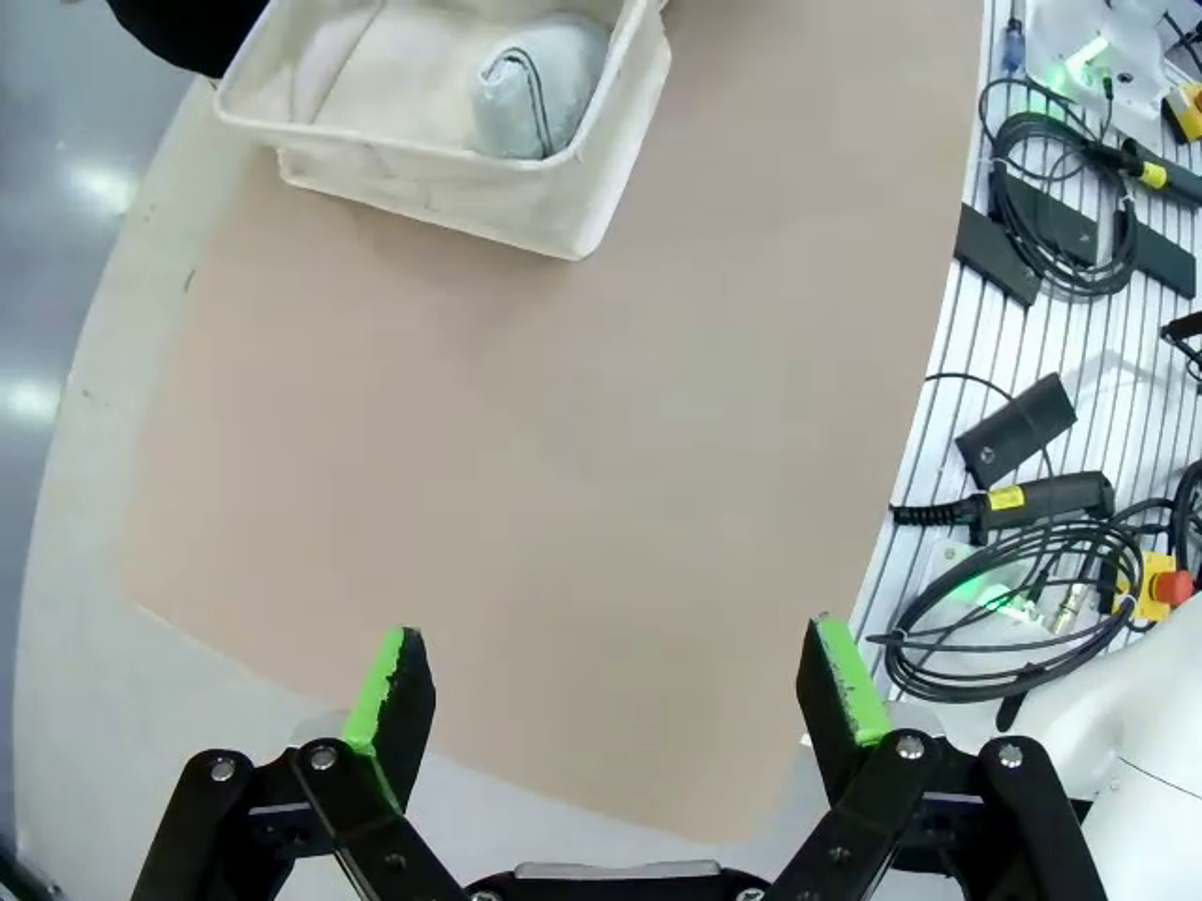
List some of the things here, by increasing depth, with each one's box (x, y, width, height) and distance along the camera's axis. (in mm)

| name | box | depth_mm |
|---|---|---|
| white fabric basket | [216, 0, 454, 259] | 492 |
| red emergency stop button | [1149, 571, 45, 37] | 505 |

